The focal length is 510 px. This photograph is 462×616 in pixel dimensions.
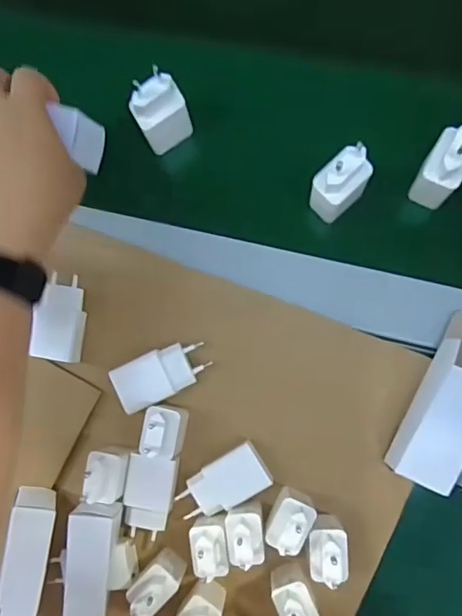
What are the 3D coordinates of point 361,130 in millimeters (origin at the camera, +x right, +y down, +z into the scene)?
(107, -139, 475)

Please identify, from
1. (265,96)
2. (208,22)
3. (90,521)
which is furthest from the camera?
(208,22)

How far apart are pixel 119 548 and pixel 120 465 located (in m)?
0.074

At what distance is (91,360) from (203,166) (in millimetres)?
194

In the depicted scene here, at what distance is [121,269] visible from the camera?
1.409 ft

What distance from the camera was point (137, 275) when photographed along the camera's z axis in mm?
433

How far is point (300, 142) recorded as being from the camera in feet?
1.574

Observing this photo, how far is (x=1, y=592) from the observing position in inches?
14.20

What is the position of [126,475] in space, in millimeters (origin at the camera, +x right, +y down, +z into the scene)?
(-86, 140, 388)

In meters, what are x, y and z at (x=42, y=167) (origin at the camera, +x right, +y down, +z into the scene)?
(-0.115, -0.078, 0.319)

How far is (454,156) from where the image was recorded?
38.9 cm

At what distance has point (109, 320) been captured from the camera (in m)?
0.431

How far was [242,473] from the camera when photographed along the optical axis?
379 millimetres

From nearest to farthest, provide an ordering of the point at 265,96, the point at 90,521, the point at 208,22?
the point at 90,521 < the point at 265,96 < the point at 208,22

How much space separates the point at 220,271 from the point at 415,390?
0.194 m

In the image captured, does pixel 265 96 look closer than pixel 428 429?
No

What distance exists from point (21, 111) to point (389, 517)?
38.7 centimetres

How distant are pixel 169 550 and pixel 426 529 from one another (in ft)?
0.964

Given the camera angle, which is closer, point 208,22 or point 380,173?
point 380,173

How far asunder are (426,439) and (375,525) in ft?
0.276

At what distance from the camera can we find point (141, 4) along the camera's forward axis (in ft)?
2.418

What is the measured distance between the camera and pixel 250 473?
0.378m
